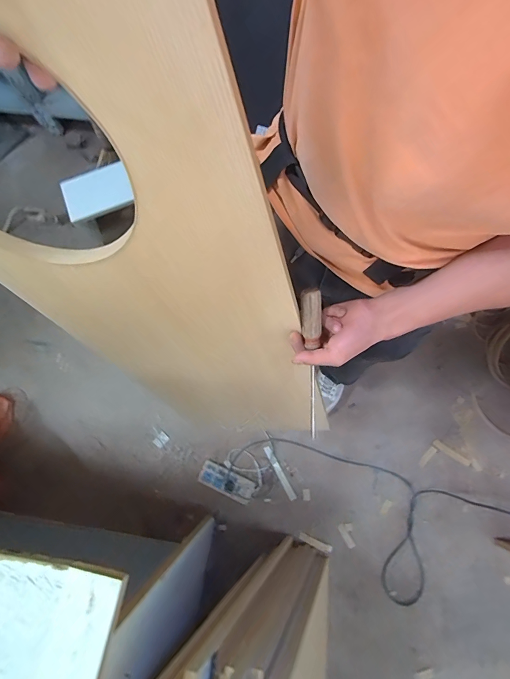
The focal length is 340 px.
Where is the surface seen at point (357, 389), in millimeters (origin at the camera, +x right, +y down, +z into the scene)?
(393, 194, 1308)

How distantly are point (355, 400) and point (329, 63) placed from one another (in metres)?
1.166

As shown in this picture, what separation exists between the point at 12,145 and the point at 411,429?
226.7cm

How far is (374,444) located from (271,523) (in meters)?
0.461

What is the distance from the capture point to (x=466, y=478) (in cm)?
120.1

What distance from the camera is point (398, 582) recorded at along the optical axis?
1088mm

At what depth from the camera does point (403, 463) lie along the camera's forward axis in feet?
4.034

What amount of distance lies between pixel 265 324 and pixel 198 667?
0.477m

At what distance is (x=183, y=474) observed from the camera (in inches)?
48.25

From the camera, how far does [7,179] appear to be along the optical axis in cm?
173.3

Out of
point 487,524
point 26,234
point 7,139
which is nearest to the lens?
point 487,524

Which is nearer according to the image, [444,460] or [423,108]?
[423,108]

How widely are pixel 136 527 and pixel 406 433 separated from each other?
0.997m

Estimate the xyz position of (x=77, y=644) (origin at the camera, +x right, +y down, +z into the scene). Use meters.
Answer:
(-0.174, 0.299, 0.335)

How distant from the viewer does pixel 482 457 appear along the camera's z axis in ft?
4.073

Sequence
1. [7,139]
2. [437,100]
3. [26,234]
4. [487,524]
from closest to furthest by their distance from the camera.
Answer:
[437,100]
[487,524]
[26,234]
[7,139]

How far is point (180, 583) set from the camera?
3.277ft

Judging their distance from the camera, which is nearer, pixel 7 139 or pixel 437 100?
pixel 437 100

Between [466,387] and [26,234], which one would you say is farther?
[26,234]

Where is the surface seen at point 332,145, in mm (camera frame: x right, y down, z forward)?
(74, -185, 328)

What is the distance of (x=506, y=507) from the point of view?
45.60 inches

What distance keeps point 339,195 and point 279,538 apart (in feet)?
3.753

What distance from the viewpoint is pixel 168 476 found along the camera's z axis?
1.217 m
